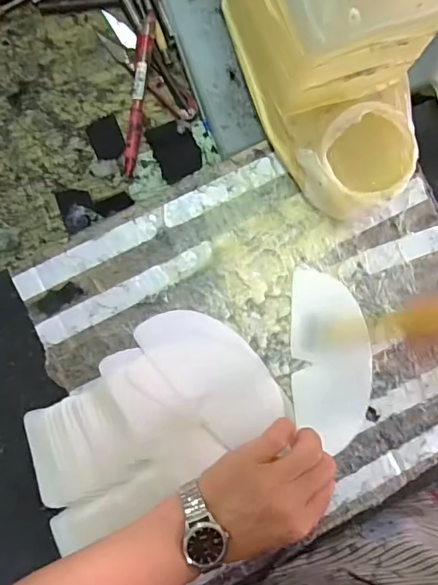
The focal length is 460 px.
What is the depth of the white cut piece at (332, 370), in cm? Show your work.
Endpoints: (331, 276), (331, 454)
Physical span ≈ 14.5 cm
Span in the image = 454 - 276 = 178 px
Distance from the camera = focal length * physical span / span in the image = 460 * 14.5 / 178 = 37.5 cm
